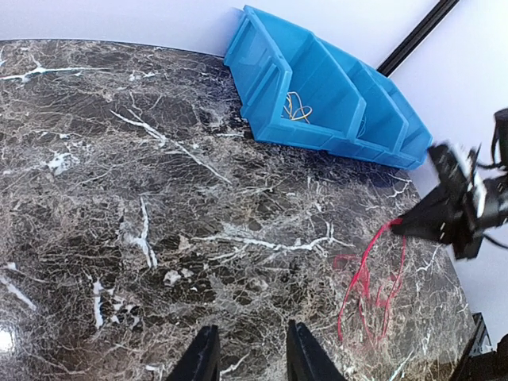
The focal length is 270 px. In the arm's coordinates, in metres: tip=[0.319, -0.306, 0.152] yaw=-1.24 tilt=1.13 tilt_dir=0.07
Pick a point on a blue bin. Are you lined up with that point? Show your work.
Blue bin: at (359, 119)
Going straight down, the gripper lands at: (172, 350)
Offset right in the picture ≈ 0.211 m
Offset up in the picture ≈ 0.305 m
Picture right, in the arm's axes = (cos(yaw), sin(yaw)) = (cos(-1.24), sin(-1.24)) = (0.325, -0.946)
Picture up, in the arm's axes = (-sin(yaw), cos(yaw)) = (0.946, 0.325)
Move = offset right × picture right + offset up × picture up = 0.211 × (0.325, -0.946) + 0.305 × (0.946, 0.325) = (0.357, -0.100) m
Target = tip + move = (0.319, -0.306) + (0.357, -0.100) = (0.676, -0.406) m
Distance to move = √(0.357² + (-0.100)²) = 0.371 m
Lined up (within 0.02 m)? 0.371 ≥ 0.02, so no
